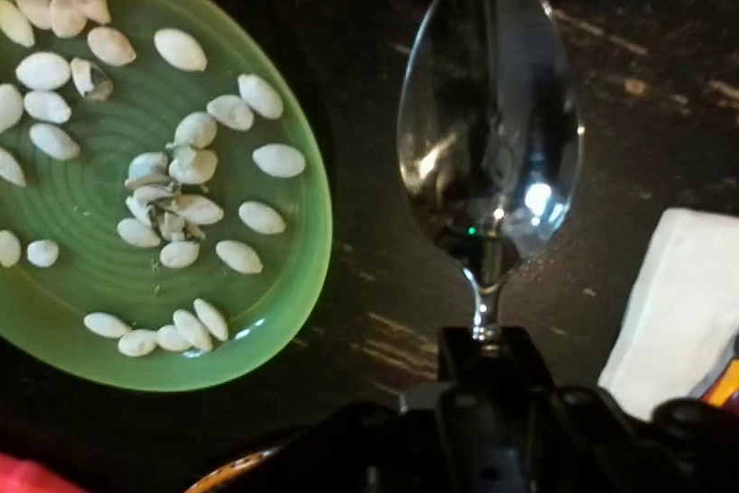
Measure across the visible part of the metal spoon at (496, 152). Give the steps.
Real size: about 4.1 cm
Endpoints: (401, 173), (581, 134)
Size in pixels = sqrt((581 - 401)^2 + (173 - 134)^2) = 184 px
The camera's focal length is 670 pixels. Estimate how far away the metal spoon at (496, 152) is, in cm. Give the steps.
Depth = focal length * real size / size in pixels = 670 * 4.1 / 184 = 14.9 cm
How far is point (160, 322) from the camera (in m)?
0.311
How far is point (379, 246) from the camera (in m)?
0.279
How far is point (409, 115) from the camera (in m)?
0.154
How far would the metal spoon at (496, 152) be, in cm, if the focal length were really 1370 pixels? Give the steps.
Depth = focal length * real size / size in pixels = 1370 * 4.1 / 184 = 30.5 cm
